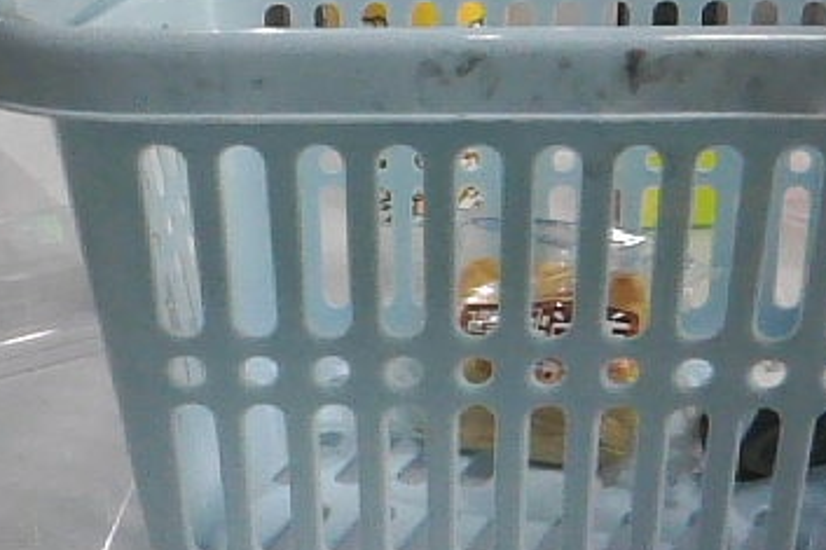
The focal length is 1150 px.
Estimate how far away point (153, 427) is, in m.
0.316
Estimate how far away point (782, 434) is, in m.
0.310
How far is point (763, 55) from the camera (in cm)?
24.4
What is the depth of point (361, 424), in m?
0.311
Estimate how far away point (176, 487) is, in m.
0.324
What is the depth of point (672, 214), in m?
0.279
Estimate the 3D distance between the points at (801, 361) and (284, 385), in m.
0.135
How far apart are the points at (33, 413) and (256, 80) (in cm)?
26.6
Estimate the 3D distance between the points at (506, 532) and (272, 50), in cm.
15.3
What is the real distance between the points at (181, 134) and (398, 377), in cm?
8.4
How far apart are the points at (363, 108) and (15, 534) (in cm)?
22.6
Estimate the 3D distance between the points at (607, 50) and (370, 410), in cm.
11.8
